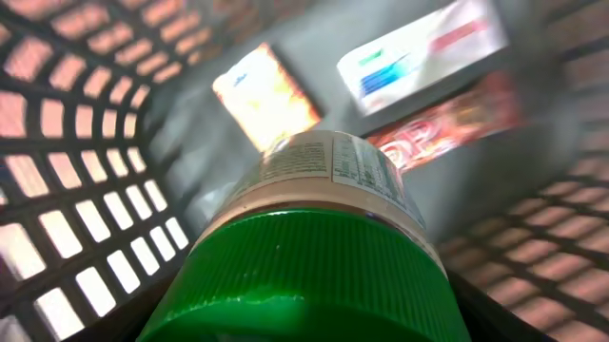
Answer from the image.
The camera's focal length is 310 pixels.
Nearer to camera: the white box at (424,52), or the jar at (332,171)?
The jar, I think.
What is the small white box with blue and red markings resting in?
It is resting in a dark plastic basket with openings in its sides.
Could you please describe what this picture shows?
The picture shows a close view of a container with a green ribbed lid above a dark basket that holds a white box and small, colourful packages.
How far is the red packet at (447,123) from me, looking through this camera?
261 mm from the camera.
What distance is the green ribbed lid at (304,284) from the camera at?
It's about 55 mm away.
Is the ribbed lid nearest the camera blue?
No, the ribbed lid nearest the camera is green.
